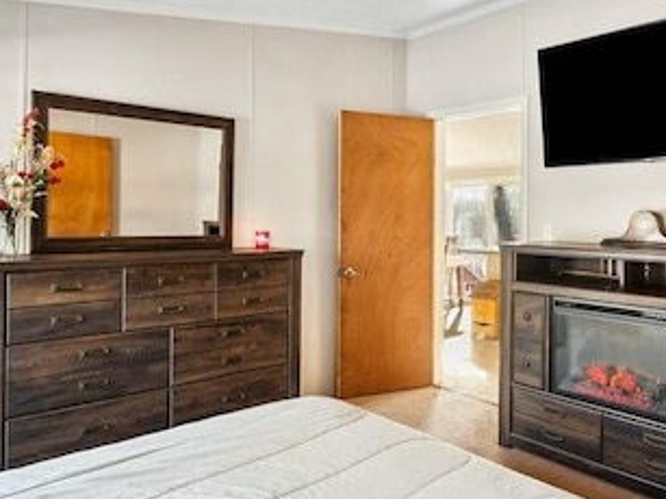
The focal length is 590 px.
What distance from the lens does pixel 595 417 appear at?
2944mm

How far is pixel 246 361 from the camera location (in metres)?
3.61

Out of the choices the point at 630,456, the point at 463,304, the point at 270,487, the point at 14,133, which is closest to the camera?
the point at 270,487

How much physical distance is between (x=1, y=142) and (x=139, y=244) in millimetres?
938

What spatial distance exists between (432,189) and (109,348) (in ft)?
8.32

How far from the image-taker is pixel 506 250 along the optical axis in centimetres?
333

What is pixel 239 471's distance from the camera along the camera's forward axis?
1.65 m

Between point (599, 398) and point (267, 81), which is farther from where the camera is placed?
point (267, 81)

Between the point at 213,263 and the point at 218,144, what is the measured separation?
95 centimetres

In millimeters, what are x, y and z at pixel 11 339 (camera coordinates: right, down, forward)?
(-1494, 409, 2938)

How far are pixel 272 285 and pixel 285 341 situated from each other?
1.19 feet

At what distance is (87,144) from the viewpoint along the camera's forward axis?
3559 mm

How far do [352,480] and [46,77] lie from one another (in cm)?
303

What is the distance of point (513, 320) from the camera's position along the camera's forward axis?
3.33 meters

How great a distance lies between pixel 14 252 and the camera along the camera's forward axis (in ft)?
10.8

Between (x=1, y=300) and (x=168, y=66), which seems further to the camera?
(x=168, y=66)

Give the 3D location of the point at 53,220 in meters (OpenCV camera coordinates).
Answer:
(-1.56, -0.18, 3.45)

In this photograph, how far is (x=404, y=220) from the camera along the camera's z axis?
14.7 ft

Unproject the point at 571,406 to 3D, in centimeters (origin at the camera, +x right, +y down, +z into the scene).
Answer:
(125, 81, 305)

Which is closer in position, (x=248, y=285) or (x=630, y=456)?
(x=630, y=456)

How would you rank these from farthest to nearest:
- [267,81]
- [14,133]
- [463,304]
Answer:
[463,304]
[267,81]
[14,133]

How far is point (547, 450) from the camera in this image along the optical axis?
3.20 metres

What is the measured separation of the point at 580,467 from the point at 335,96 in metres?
2.93
